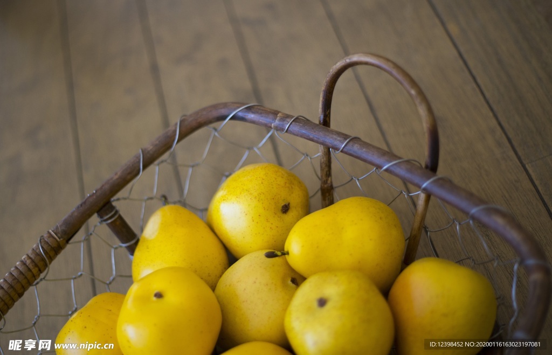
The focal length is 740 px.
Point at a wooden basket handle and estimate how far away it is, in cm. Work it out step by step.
Position in the image: (422, 114)
Endpoints: (357, 54), (414, 258)
Span in pixels = √((414 - 357)² + (258 - 54)²) = 212 px
Real span ≈ 15.9 cm
Distance = focal length × real span / span in pixels = 740 × 15.9 / 212 = 55.5 cm
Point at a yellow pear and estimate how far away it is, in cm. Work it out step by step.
Position in the image: (349, 241)
Endpoints: (286, 239), (404, 241)
Span in pixels = √((404 - 286)² + (241 - 239)²) = 118 px
Real span ≈ 9.1 cm
Distance = focal length × real span / span in pixels = 740 × 9.1 / 118 = 57.1 cm
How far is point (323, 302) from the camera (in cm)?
51.8
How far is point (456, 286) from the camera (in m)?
0.529
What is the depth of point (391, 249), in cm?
57.6
